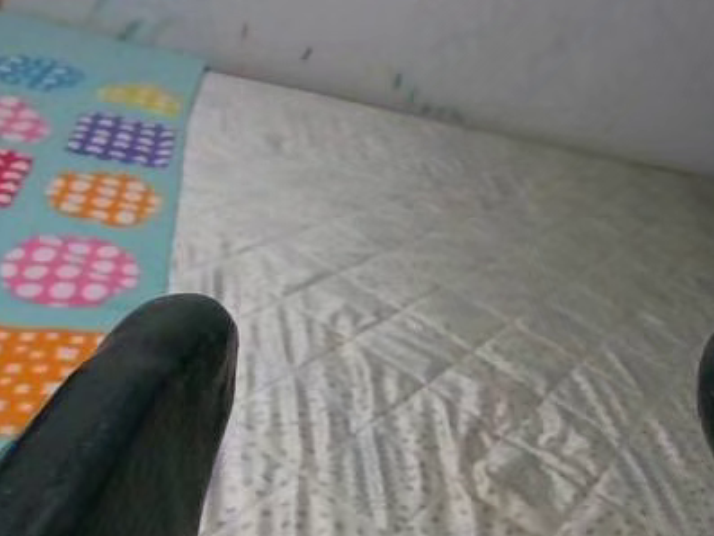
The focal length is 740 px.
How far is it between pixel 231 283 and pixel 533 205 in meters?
0.611

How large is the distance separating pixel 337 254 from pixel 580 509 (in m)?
0.426

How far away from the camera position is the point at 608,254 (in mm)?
1122

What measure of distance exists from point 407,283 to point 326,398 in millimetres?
253

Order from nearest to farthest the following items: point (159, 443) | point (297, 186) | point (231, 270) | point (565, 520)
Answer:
1. point (159, 443)
2. point (565, 520)
3. point (231, 270)
4. point (297, 186)

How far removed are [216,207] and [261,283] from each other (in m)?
0.165

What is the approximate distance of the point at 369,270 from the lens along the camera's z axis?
0.897 meters

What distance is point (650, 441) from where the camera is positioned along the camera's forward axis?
73.4 cm

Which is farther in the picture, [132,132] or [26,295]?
[132,132]

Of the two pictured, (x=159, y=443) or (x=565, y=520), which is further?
(x=565, y=520)

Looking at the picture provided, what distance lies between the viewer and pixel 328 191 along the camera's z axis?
3.478 feet

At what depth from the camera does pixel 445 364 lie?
76.7cm

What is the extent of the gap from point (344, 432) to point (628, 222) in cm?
83.0

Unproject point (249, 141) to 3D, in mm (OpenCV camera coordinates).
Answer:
(-159, -189, 1136)

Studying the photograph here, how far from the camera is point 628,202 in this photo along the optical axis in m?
1.365

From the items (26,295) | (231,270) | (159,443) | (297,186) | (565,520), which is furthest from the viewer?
(297,186)

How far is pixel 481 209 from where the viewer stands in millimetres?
1144

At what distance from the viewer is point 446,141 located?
54.36 inches

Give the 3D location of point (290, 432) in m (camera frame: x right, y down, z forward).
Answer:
(-0.055, 0.142, 0.630)

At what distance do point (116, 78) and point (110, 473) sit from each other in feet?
4.015

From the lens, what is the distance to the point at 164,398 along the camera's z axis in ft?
0.253

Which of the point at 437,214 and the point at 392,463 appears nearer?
the point at 392,463

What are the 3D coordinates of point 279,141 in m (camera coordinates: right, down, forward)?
(-0.117, -0.195, 1.169)
